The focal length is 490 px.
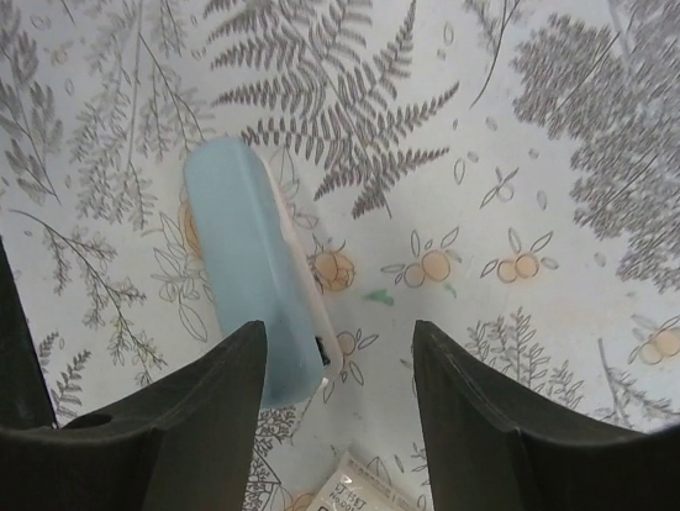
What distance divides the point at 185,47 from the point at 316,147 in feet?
0.269

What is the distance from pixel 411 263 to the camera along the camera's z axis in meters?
0.206

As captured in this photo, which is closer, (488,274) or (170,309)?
(488,274)

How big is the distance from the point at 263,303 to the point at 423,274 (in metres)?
0.073

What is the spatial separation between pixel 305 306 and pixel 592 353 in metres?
0.116

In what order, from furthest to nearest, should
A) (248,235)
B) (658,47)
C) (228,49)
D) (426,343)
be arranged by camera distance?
(228,49) → (658,47) → (248,235) → (426,343)

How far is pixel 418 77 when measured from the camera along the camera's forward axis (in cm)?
21.0

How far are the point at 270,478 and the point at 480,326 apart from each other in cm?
11.3

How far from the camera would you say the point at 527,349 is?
19.5cm

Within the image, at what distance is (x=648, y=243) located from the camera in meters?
0.189

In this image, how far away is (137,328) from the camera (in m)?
0.227

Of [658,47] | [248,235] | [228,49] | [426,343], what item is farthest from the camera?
[228,49]

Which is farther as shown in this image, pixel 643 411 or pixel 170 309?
pixel 170 309

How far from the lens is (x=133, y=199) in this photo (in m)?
0.232

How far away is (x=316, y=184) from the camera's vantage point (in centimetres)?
21.6

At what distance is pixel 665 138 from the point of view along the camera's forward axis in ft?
0.625

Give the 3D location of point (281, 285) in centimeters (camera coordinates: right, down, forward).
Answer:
(-2.0, 1.0, 16.8)

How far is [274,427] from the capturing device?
21.3cm

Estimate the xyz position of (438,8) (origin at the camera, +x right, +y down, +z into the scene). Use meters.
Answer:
(0.043, -0.107, 0.210)

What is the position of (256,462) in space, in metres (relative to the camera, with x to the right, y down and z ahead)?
(-0.037, 0.092, 0.213)

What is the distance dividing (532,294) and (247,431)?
5.16 inches

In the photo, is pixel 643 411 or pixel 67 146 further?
pixel 67 146

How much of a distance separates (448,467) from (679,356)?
0.460 ft
